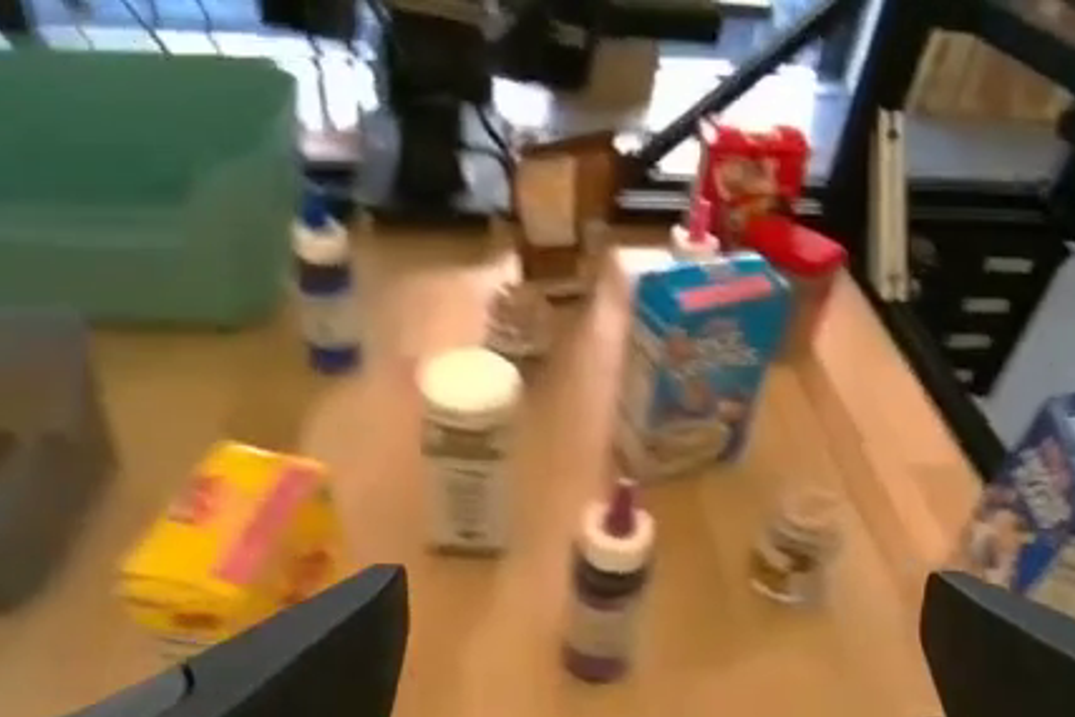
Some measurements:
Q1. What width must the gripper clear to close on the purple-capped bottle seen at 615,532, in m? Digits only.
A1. 0.031

